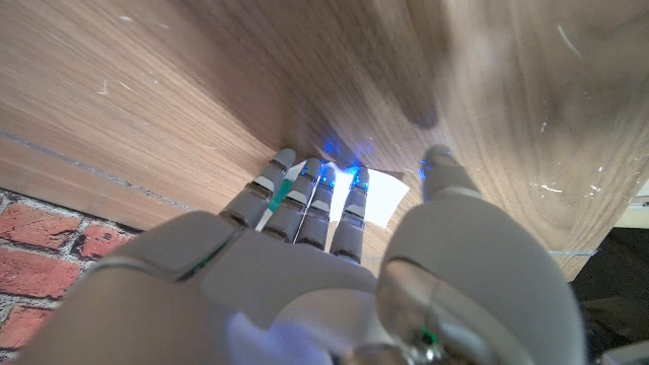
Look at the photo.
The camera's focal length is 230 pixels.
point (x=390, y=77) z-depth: 13 cm
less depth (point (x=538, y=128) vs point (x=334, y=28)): Point (x=334, y=28)
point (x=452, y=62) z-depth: 12 cm
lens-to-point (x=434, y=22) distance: 11 cm
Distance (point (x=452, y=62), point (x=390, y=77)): 3 cm
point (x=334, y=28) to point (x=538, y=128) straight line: 15 cm
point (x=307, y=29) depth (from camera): 12 cm
